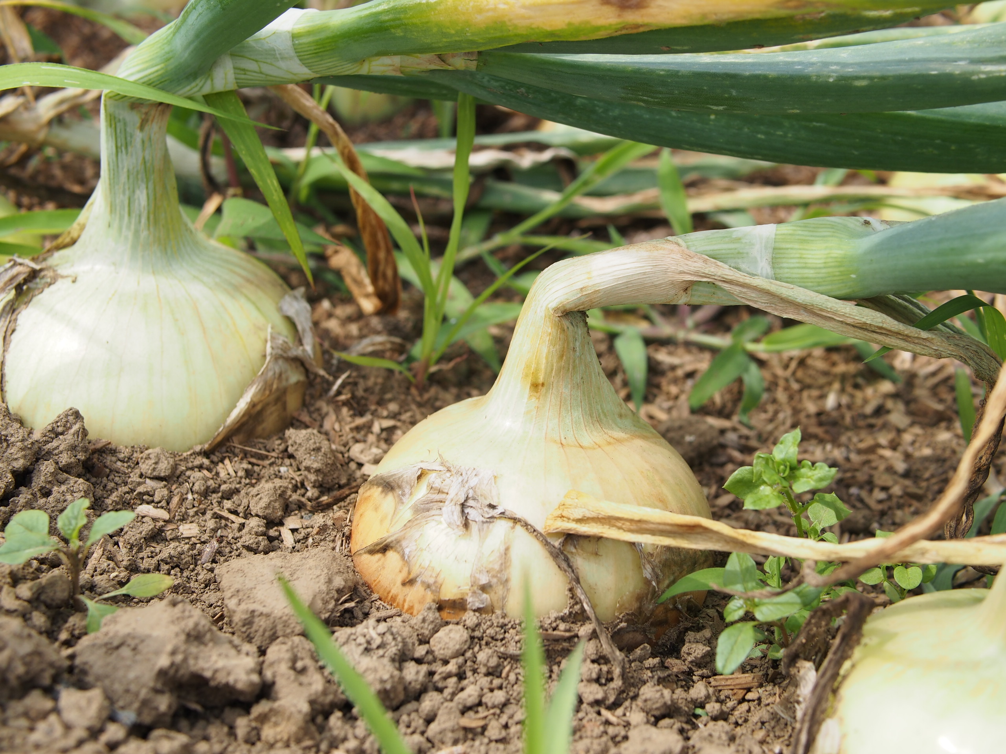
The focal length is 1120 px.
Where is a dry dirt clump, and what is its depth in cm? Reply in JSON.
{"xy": [166, 661], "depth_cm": 22.8}
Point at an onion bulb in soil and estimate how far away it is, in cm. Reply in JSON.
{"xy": [531, 467], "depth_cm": 27.4}
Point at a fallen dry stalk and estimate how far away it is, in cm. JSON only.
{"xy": [363, 210], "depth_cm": 37.6}
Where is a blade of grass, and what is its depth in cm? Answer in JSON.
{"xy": [459, 197], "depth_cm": 33.9}
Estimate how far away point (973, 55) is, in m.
0.249
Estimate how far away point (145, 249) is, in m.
0.316
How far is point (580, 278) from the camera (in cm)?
27.6
